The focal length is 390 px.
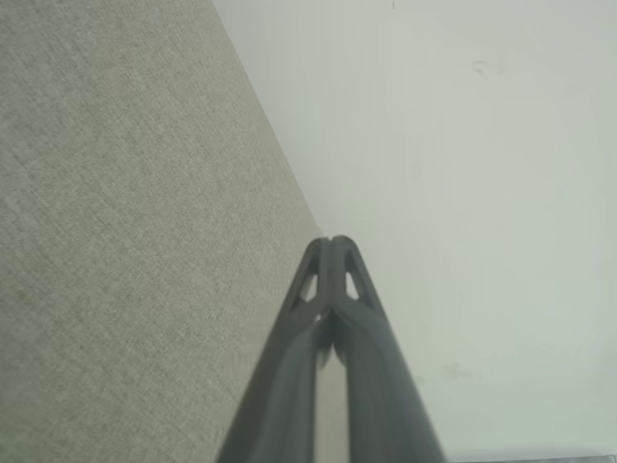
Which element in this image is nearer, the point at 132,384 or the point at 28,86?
the point at 28,86

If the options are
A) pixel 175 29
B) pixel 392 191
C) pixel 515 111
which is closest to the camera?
pixel 175 29

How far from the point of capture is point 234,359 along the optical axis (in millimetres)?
259

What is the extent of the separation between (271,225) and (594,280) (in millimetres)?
703

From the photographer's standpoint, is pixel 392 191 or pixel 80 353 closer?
pixel 80 353

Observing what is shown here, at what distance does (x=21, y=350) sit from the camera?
0.489 ft

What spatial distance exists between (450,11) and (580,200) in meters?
0.387

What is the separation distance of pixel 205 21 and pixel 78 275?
248 millimetres

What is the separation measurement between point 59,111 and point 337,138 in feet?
1.548

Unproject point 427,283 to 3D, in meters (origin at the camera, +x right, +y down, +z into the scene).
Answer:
(0.240, 0.105, 0.772)

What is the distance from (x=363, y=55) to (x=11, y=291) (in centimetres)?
50.5

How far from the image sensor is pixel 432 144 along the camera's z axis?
59.5 centimetres

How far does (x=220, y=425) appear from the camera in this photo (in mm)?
236

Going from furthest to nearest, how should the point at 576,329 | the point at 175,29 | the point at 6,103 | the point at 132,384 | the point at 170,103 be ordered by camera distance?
the point at 576,329 > the point at 175,29 > the point at 170,103 > the point at 132,384 > the point at 6,103

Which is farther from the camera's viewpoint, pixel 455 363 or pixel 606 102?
pixel 455 363

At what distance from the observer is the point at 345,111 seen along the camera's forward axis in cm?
58.7

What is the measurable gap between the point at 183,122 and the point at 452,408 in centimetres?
104.9

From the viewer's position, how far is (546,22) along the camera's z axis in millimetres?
474

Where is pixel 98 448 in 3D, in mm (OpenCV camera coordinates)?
(-87, 90, 169)

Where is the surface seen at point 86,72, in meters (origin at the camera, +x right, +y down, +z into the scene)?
(-0.108, -0.078, 0.198)

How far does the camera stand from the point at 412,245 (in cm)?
71.8

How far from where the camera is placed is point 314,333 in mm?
76

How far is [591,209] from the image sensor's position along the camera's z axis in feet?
2.048
